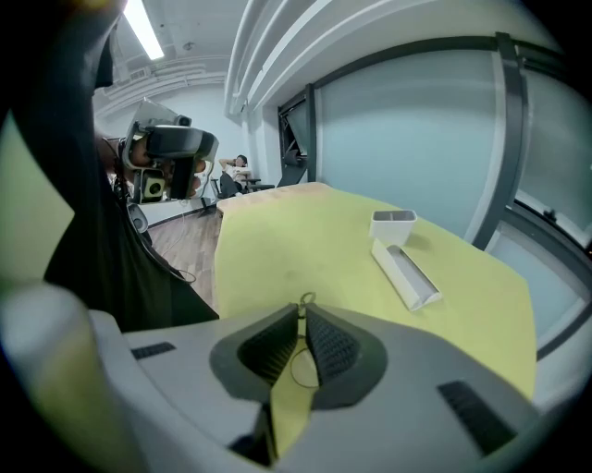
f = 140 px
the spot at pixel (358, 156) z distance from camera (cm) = 106.1
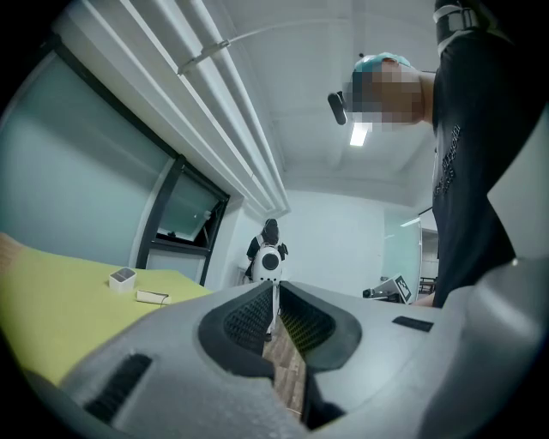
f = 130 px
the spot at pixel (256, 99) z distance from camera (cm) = 149.4
